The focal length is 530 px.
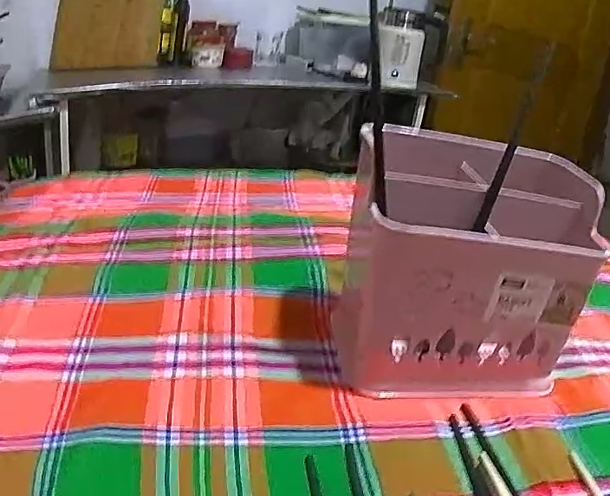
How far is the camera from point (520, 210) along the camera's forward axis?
12.25 inches

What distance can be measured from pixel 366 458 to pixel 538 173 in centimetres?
22.9

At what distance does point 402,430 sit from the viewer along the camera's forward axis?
0.28m

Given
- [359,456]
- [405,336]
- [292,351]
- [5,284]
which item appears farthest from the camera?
[5,284]

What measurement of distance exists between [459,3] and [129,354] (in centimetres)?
161.2

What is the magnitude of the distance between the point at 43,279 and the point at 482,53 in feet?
5.37

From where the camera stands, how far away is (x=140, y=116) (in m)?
1.56

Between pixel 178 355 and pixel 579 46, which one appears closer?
pixel 178 355

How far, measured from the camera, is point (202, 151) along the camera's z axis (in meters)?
1.69

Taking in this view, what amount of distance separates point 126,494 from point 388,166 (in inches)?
9.64

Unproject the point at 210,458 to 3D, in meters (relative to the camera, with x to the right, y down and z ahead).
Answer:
(-0.050, 0.102, 0.250)

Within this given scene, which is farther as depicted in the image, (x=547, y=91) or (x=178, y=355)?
(x=547, y=91)

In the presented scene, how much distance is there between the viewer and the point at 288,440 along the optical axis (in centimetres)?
26.8

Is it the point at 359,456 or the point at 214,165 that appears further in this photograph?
the point at 214,165

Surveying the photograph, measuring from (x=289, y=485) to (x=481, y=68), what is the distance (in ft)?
5.64

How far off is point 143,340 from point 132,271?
8.8 centimetres

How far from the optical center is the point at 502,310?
0.959 feet

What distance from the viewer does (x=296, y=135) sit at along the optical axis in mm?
1786

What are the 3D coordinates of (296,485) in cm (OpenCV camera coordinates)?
(-0.6, 11.4, 24.2)

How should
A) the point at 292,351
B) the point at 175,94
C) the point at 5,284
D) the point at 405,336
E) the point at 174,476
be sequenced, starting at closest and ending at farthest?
the point at 174,476, the point at 405,336, the point at 292,351, the point at 5,284, the point at 175,94

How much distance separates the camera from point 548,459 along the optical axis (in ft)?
0.87

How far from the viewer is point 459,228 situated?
0.31m

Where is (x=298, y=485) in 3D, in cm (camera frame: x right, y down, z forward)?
(-0.5, 11.4, 24.2)
